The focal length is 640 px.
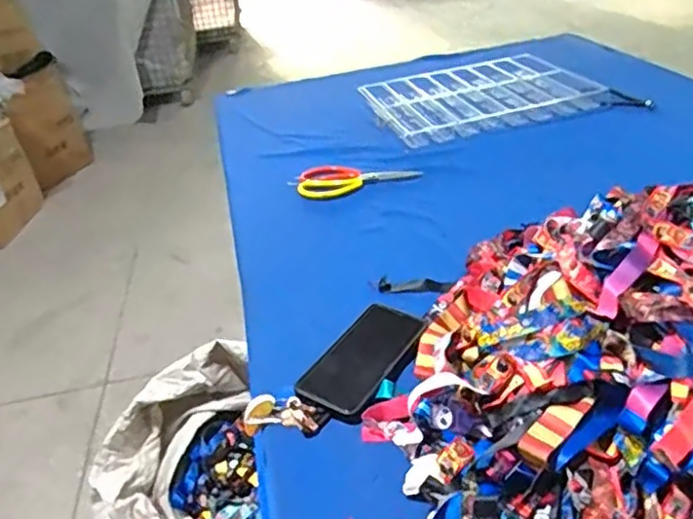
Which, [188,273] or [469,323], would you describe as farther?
[188,273]

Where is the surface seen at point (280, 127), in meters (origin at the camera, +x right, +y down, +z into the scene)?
(-0.147, -0.295, 1.420)

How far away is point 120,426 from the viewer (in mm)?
1166

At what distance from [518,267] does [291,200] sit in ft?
1.638

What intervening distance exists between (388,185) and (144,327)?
1274mm

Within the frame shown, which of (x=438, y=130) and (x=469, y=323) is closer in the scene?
(x=469, y=323)

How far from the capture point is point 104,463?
116.4 cm

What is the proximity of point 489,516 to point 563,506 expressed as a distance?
59mm

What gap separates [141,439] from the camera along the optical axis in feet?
3.887

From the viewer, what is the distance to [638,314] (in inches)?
22.12

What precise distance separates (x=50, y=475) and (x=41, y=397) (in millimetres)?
277

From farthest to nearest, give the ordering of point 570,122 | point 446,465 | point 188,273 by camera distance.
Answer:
point 188,273 > point 570,122 > point 446,465

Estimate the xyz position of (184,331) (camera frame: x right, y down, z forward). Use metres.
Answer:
(-0.516, 0.230, 2.039)

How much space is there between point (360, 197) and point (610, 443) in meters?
0.637

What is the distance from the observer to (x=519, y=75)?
1480 millimetres

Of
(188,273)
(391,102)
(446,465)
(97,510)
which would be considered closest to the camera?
(446,465)

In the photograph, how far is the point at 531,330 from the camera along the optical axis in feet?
1.963

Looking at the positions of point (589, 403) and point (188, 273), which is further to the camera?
point (188, 273)

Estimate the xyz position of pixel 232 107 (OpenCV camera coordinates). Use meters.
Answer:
(-0.277, -0.369, 1.549)

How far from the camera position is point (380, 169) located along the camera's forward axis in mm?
1155

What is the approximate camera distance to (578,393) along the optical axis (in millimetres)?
533

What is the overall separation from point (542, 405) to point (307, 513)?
24.1 cm

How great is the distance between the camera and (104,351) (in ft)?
6.645
